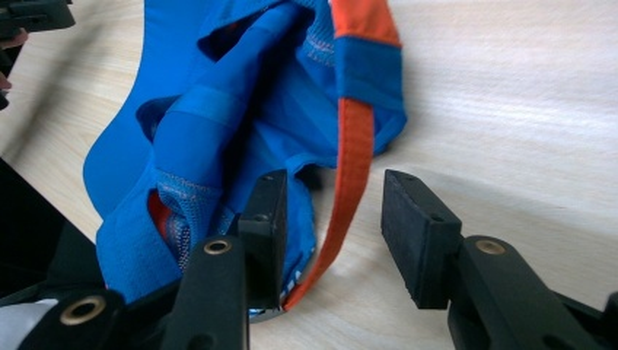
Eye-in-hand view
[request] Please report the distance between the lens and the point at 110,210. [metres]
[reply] 0.227 metres
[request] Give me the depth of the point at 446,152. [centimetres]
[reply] 12.2 centimetres
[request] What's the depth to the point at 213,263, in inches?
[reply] 2.6 inches
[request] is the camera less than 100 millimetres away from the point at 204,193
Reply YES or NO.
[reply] NO
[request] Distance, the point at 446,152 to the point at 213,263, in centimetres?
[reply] 9.7 centimetres
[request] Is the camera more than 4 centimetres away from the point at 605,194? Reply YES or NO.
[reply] YES
